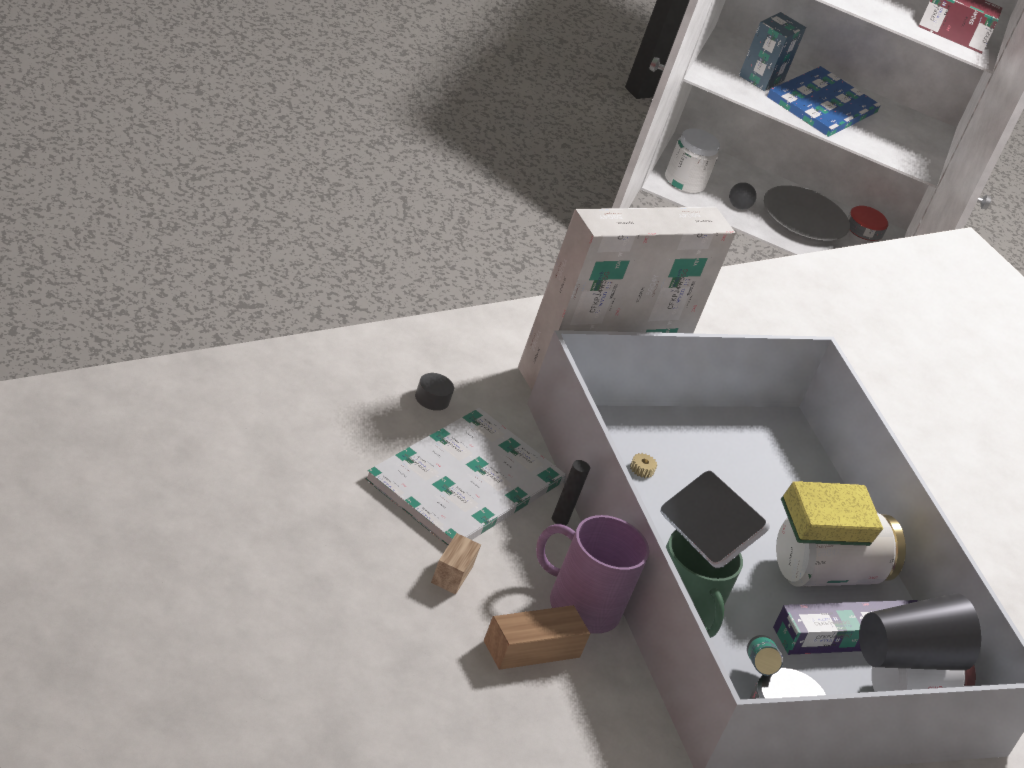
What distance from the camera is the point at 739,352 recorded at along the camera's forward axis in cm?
269.8

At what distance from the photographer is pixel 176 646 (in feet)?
7.137

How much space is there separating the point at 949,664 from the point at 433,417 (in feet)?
2.249

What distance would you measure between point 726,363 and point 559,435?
274 mm

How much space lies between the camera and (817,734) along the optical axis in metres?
2.248

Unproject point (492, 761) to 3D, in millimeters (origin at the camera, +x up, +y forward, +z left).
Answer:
(-389, 2175, 20)

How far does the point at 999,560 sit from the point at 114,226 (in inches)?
69.90

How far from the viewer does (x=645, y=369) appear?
266.6cm

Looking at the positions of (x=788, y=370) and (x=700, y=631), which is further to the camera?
(x=788, y=370)

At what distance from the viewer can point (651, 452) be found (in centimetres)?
264.1

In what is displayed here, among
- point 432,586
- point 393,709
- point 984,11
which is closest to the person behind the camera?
point 393,709

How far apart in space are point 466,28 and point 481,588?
8.216ft

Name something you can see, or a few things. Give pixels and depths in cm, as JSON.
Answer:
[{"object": "mug", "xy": [596, 569], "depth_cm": 230.6}]

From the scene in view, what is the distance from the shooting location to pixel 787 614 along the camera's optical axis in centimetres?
242.1

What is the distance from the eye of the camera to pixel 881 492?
2626mm

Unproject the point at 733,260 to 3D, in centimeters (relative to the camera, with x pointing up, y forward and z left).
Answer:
(24.8, 423.0, -44.4)

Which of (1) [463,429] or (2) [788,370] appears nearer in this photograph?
(1) [463,429]

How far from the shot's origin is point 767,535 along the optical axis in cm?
257.8
